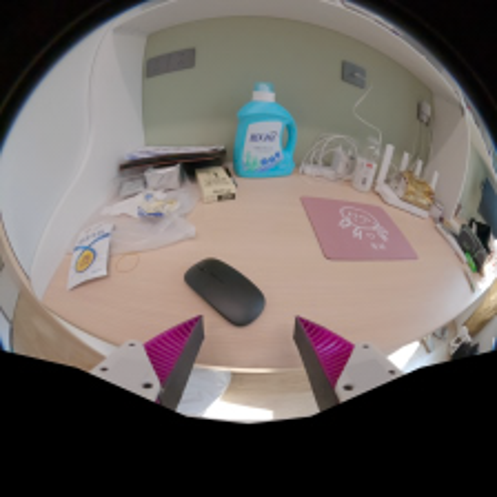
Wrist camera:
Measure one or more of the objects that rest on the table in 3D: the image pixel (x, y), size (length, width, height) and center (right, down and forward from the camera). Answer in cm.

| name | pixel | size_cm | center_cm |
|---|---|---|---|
| black computer mouse | [236, 298] | [10.2, 5.2, 2.2] | [-2.9, 5.2, 23.4] |

